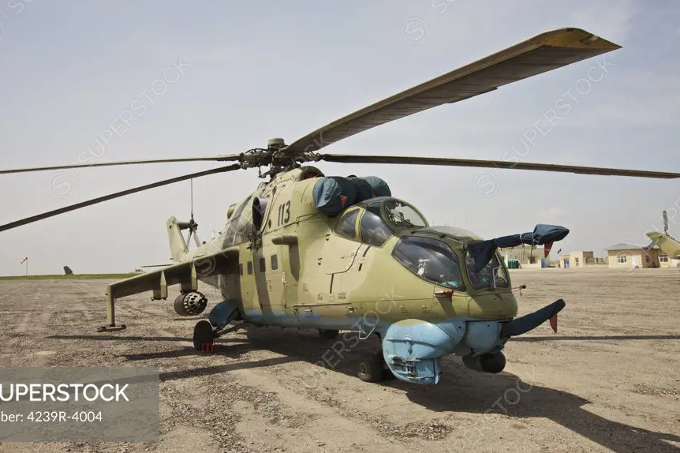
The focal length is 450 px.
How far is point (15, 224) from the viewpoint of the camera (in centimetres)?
1030

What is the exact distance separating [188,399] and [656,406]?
7.06 m

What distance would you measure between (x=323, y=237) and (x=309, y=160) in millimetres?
2883

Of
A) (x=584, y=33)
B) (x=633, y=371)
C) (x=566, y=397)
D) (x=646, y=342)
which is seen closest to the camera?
(x=584, y=33)

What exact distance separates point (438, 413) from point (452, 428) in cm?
58

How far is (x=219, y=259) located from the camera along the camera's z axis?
11.8 m

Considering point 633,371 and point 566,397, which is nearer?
point 566,397

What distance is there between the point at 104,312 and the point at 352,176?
54.2 ft

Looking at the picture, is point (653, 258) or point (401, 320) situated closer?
point (401, 320)

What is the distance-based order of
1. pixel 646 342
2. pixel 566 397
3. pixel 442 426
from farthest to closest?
pixel 646 342 > pixel 566 397 > pixel 442 426

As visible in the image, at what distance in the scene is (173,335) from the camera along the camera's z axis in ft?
46.5

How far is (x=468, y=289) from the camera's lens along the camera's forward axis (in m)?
6.20

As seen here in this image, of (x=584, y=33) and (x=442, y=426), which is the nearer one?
(x=584, y=33)

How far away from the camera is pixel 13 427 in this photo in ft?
19.4

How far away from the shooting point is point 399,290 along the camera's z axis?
6.78m

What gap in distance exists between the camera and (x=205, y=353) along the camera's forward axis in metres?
11.1

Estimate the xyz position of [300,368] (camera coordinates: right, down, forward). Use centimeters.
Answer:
(-81, 294, 930)

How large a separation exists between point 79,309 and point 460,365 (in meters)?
19.1

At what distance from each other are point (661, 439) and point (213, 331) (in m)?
9.25

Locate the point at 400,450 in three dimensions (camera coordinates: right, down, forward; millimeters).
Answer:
(693, 2584, 5237)

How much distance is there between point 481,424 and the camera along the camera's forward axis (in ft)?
19.6

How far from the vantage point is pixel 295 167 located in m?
10.9

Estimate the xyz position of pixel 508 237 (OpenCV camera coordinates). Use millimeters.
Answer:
(2277, 147, 6153)
